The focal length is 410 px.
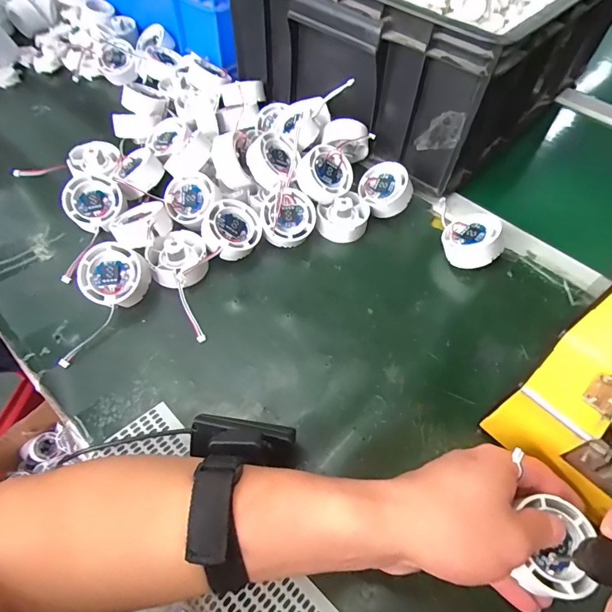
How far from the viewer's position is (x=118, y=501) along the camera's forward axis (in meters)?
0.220

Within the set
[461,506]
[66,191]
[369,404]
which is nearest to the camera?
[461,506]

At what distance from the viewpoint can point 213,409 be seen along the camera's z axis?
1.065 feet

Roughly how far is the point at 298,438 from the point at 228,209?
0.224m

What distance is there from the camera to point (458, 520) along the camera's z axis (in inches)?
8.25

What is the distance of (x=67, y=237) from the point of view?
16.85 inches

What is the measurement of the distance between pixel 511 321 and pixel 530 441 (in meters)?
0.128

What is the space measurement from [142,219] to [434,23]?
1.012 ft

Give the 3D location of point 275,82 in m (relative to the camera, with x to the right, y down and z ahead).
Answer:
(-0.039, -0.292, 0.539)

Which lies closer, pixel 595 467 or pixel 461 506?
pixel 461 506

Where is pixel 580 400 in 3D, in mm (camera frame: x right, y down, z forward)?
(169, 58, 255)

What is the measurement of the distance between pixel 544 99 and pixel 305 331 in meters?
0.513

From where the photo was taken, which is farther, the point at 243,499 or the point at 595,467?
the point at 595,467

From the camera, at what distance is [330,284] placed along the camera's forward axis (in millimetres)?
409

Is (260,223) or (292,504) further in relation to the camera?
(260,223)

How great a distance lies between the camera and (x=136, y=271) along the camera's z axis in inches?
14.02

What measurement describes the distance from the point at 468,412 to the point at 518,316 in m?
0.114

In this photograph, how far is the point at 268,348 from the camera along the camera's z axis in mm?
355

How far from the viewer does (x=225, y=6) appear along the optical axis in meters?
0.511

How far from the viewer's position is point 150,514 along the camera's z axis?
21.3cm

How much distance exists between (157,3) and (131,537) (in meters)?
0.689

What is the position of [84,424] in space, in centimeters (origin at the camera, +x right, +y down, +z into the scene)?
(-16.8, 9.0, 31.3)

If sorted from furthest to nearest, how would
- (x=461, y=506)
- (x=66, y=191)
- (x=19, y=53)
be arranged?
(x=19, y=53), (x=66, y=191), (x=461, y=506)
